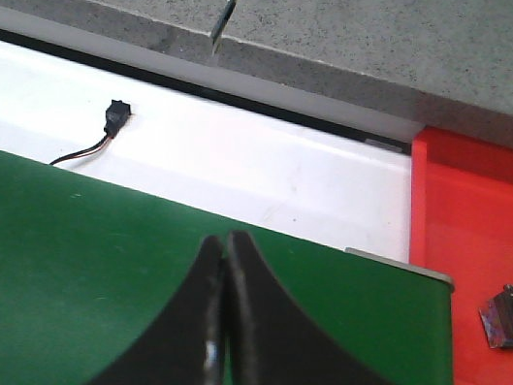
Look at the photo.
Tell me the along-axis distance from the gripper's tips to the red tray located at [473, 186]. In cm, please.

approx. 34.1 centimetres

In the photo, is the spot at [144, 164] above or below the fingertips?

above

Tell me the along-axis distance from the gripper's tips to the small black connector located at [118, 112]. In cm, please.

approx. 36.8 centimetres

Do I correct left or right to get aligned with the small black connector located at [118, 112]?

left

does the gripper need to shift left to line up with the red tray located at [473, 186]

no

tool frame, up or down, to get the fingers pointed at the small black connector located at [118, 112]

down

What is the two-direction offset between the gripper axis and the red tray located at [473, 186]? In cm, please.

right 24.8 centimetres; down 14.2 centimetres

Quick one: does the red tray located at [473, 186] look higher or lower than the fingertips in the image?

higher

